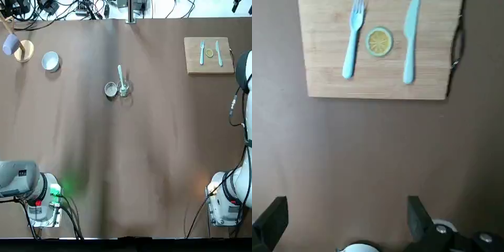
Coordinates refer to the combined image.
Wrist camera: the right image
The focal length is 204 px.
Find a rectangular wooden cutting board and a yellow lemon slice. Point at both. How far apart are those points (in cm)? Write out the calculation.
Rectangular wooden cutting board: pixel (328, 79), depth ≈ 49.0 cm
Yellow lemon slice: pixel (379, 41), depth ≈ 44.4 cm
Difference in the image plane ≈ 14.0 cm
Depth difference = 49.0 - 44.4 = 4.6 cm
Distance = √(difference in the image plane² + depth difference²) = √(14.0² + 4.6²) = 14.7 cm
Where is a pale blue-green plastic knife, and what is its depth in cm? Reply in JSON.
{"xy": [410, 39], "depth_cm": 43.7}
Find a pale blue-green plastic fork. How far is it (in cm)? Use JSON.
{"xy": [352, 37], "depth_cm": 44.4}
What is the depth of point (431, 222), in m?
0.11
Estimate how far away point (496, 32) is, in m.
0.42
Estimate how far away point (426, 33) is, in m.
0.43
